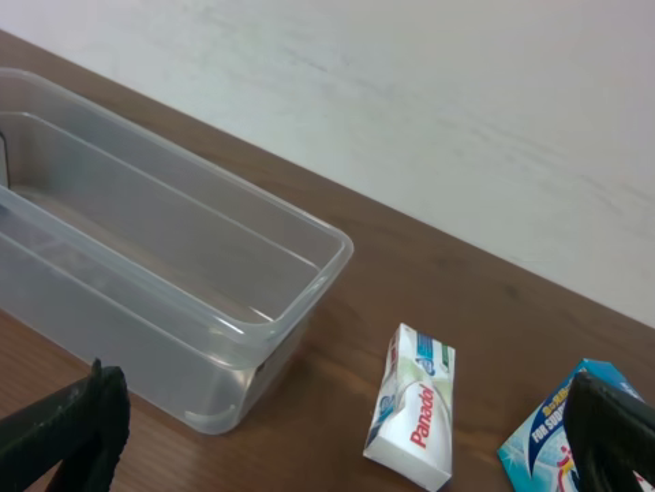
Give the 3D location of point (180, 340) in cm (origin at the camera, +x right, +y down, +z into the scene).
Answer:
(-7.3, 4.8, 22.6)

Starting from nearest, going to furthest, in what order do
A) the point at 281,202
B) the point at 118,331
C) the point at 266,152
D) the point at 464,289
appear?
the point at 118,331
the point at 281,202
the point at 464,289
the point at 266,152

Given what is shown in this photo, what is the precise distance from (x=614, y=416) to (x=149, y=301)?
19.9 centimetres

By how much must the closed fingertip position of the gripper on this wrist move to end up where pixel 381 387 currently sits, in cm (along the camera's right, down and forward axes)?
(3.6, 6.8, 22.5)

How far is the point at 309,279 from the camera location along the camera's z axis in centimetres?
32.8

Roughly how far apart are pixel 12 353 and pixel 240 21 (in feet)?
1.628

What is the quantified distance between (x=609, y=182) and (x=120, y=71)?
70.8cm

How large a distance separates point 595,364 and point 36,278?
13.26 inches

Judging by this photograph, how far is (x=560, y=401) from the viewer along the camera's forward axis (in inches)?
10.79

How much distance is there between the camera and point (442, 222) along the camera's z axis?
0.614 metres

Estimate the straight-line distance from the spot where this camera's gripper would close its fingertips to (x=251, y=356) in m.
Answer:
0.126

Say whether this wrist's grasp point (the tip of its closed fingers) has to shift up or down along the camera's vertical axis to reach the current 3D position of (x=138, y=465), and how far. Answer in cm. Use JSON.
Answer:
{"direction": "down", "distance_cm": 8.1}

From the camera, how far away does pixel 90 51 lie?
0.692m

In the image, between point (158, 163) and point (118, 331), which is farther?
point (158, 163)

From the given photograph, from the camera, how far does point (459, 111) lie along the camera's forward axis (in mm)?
549

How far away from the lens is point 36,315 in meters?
0.276

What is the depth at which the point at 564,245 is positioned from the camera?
57.1 centimetres

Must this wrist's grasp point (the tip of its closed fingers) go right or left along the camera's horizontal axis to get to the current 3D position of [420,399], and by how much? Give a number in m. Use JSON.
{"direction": "right", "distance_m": 0.058}

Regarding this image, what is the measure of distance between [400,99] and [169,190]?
1.109ft

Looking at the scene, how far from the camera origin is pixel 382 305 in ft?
1.390

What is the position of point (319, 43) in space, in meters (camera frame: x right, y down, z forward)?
(-0.009, -0.263, 0.573)

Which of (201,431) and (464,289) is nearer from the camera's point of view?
(201,431)

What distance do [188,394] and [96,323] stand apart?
6.6cm

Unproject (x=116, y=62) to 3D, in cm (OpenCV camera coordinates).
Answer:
(-32.1, -28.1, 68.4)

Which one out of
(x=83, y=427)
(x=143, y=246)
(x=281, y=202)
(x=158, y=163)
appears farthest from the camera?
(x=143, y=246)

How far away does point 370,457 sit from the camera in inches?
10.69

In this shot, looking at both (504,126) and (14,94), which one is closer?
(14,94)
